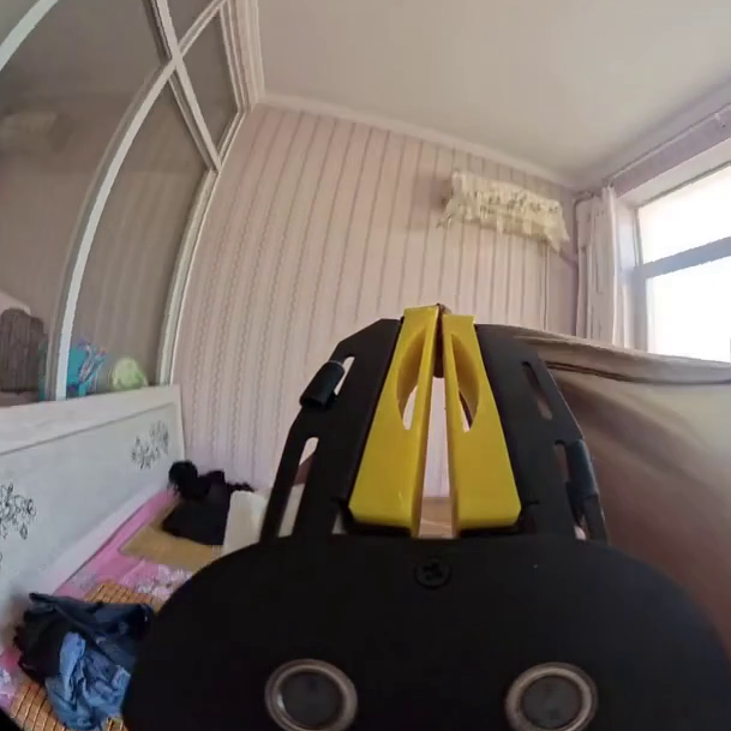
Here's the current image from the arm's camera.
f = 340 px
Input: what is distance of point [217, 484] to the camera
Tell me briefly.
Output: 5.1 ft.
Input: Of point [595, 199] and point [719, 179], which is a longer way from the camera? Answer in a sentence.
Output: The more distant is point [595, 199].
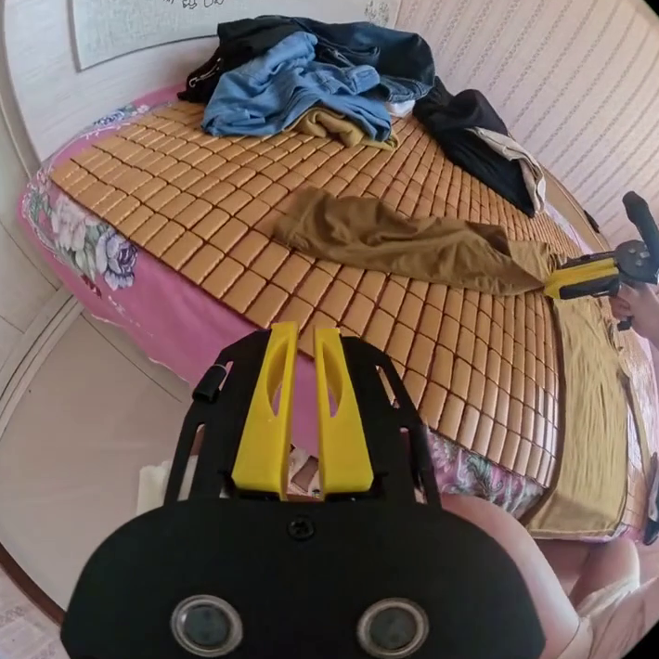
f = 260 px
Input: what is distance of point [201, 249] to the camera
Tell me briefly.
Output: 0.7 ft.
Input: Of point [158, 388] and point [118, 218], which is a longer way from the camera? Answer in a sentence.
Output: The more distant is point [158, 388].
